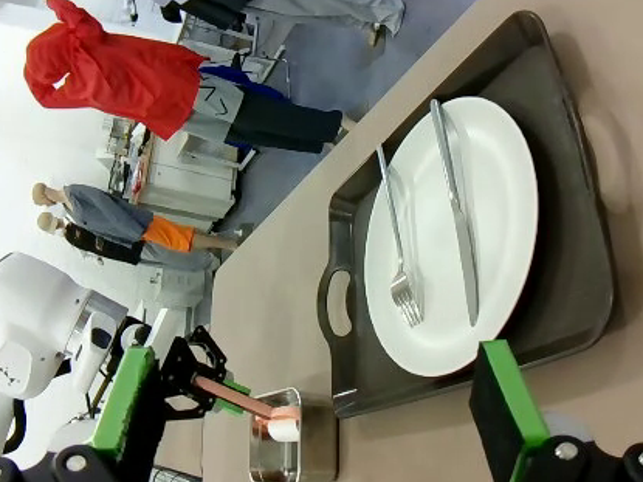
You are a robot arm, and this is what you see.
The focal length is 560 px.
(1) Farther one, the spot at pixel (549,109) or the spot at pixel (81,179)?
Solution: Given the spot at pixel (549,109) and the spot at pixel (81,179), the farther one from the lens is the spot at pixel (81,179).
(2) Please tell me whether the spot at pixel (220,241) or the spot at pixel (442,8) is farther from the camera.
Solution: Between the spot at pixel (220,241) and the spot at pixel (442,8), the one lying at greater depth is the spot at pixel (220,241).
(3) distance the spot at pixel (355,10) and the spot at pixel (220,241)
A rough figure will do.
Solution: Taking depth into account, the spot at pixel (355,10) and the spot at pixel (220,241) are 2.5 m apart.
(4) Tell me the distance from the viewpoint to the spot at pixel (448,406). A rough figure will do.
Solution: As far as I can tell, the spot at pixel (448,406) is 0.5 m from the camera.
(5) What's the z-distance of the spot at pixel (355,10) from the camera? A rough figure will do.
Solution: From the viewpoint of this photo, the spot at pixel (355,10) is 2.6 m away.
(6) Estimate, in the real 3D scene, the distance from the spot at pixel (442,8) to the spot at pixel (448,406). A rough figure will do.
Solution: The spot at pixel (442,8) and the spot at pixel (448,406) are 2.1 m apart.
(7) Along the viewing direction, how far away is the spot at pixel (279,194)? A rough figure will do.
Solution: The camera is separated from the spot at pixel (279,194) by 4.0 m.
